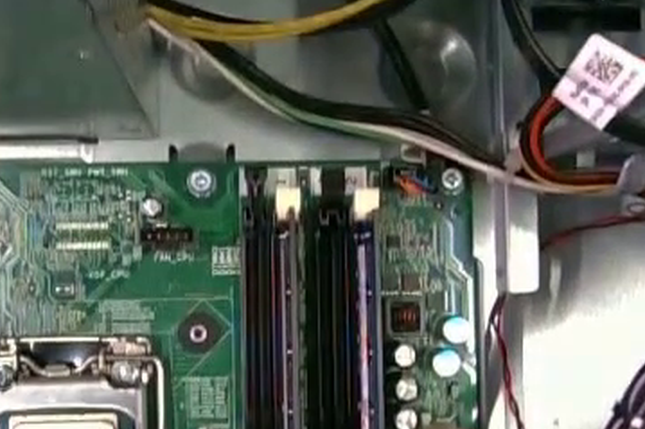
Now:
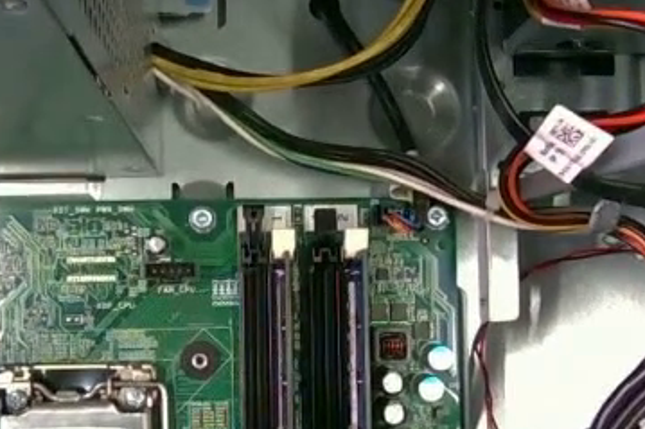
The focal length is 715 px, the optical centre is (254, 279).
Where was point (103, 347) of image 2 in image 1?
[95, 319]
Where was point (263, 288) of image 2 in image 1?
[266, 253]
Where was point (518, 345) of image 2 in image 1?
[537, 321]
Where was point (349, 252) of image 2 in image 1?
[359, 214]
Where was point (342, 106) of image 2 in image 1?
[350, 71]
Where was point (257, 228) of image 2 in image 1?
[260, 191]
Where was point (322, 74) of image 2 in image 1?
[329, 19]
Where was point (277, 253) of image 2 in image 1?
[281, 214]
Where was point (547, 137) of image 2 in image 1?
[579, 75]
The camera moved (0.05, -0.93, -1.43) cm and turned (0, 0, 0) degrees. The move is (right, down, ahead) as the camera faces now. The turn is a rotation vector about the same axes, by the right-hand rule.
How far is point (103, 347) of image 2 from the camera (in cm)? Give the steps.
In image 1: (95, 319)
Lens distortion: small
Corrected for the turn = (95, 319) rotated by (0, 0, 0) degrees = (95, 319)
Shift in y = 319 - 347 = -28 px
Pixels from centre = 319 - 279 = 40 px
Depth = (focal length × move down - pixels from centre × move ahead) / shift = (715 × (-0.93) - 40 × (-1.43)) / (-28) = (-664.95 - (-57.2)) / (-28) = -607.75 / (-28) = 21.7 cm
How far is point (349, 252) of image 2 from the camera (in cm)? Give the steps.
In image 1: (359, 214)
Lens distortion: small
Corrected for the turn = (359, 214) rotated by (0, 0, 0) degrees = (359, 214)
Shift in y = 214 - 252 = -38 px
Pixels from centre = 214 - 279 = -65 px
Depth = (focal length × move down - pixels from centre × move ahead) / shift = (715 × (-0.93) - (-65) × (-1.43)) / (-38) = (-664.95 - 92.95) / (-38) = -757.9 / (-38) = 19.9 cm
